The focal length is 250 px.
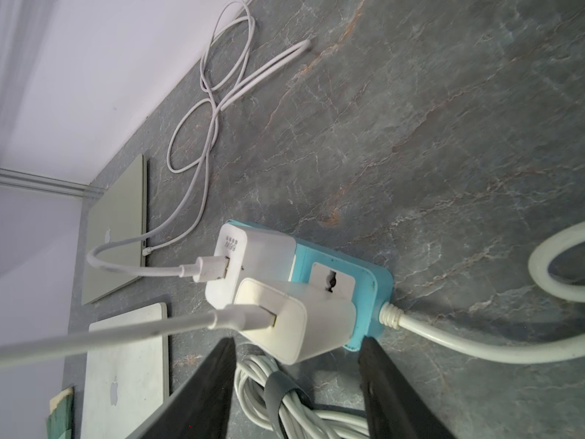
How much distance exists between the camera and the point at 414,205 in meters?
0.167

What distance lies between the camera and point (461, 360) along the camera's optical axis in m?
0.142

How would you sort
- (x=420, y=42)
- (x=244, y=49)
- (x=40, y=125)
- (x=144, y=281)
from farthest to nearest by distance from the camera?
(x=40, y=125)
(x=144, y=281)
(x=244, y=49)
(x=420, y=42)

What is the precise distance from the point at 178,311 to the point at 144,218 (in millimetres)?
178

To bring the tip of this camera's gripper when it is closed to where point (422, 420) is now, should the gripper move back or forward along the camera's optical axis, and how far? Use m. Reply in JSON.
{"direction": "back", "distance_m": 0.036}

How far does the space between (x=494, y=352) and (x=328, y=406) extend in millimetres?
118

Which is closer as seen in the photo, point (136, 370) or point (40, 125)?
point (136, 370)

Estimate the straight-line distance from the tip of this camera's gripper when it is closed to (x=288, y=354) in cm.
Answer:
1.8

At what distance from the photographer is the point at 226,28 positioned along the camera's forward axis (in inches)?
13.53

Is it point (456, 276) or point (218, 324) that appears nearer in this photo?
point (218, 324)

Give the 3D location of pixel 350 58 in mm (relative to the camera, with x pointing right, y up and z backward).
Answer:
(50, 132, -212)

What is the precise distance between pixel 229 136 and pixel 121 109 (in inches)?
14.15

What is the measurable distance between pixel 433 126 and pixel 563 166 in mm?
69

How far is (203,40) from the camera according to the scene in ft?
1.265

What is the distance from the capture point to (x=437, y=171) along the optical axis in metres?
0.161

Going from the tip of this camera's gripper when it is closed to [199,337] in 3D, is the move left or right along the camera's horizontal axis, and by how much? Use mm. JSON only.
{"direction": "left", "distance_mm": 113}

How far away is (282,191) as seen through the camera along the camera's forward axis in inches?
9.54

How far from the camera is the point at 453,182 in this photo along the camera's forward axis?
155 mm

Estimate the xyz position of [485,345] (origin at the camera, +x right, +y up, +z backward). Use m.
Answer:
(0.102, -0.062, -0.130)

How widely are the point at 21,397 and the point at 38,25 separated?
28.49 inches

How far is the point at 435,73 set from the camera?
0.168 m

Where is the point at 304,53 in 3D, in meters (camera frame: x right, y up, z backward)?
(0.012, 0.158, -0.247)

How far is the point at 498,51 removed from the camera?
14.7 cm

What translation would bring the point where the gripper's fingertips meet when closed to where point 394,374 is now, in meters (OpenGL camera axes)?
(0.030, 0.005, 0.021)

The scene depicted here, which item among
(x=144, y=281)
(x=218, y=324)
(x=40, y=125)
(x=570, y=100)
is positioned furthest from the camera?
(x=40, y=125)

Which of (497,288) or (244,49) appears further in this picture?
(244,49)

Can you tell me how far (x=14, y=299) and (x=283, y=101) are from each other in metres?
0.806
